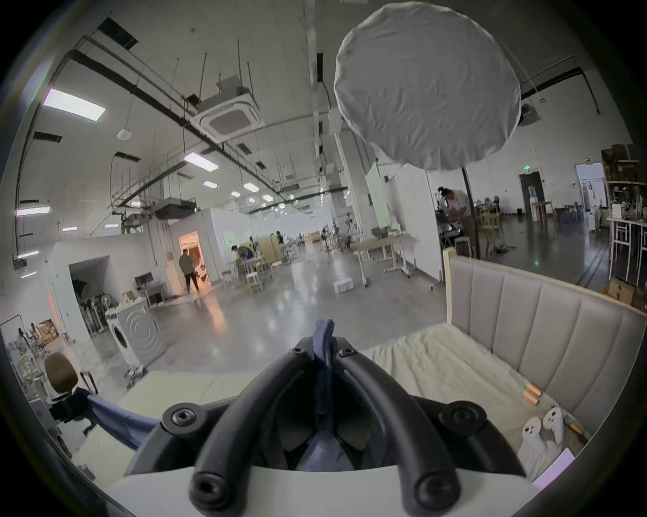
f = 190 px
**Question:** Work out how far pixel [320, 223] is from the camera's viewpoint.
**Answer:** approx. 7.49 meters

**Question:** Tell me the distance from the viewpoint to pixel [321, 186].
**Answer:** approx. 7.61 meters

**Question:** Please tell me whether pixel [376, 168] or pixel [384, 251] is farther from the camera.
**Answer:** pixel [384, 251]

